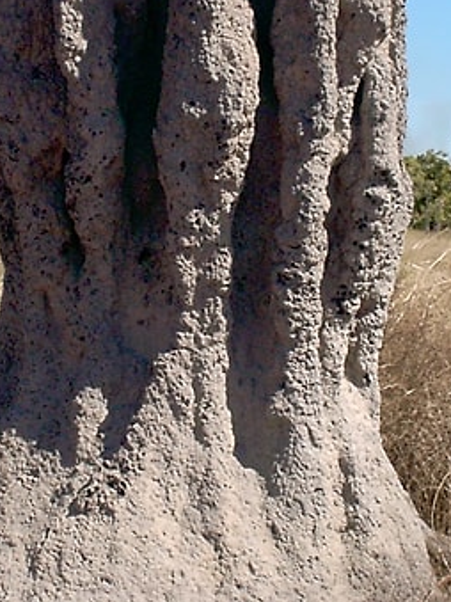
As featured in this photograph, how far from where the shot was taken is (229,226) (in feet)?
15.4

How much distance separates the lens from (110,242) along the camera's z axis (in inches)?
189

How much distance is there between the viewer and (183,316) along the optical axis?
4.66m

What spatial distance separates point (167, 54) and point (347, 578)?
1790 millimetres

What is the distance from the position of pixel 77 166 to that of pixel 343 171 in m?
0.93

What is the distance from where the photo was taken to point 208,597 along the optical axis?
14.5 ft

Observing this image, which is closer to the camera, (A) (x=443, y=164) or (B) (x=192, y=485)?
(B) (x=192, y=485)

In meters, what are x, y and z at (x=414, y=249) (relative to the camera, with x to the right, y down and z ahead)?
(1.73, -0.48, 12.99)

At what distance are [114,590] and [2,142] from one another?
1.54 metres

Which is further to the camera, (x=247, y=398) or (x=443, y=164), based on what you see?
(x=443, y=164)

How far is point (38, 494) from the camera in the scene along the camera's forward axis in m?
4.62

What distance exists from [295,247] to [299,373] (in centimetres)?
42

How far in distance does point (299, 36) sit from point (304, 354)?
3.47ft

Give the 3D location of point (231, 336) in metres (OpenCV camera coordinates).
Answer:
(0.02, 0.12, 4.82)

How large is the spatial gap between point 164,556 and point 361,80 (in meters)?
1.72

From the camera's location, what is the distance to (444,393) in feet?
21.9

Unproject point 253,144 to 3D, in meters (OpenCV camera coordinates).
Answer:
(0.10, -0.54, 4.86)

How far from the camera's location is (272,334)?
478cm

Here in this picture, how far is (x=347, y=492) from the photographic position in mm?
4801

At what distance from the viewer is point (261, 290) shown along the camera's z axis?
15.9 ft

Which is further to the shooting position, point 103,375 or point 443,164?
point 443,164
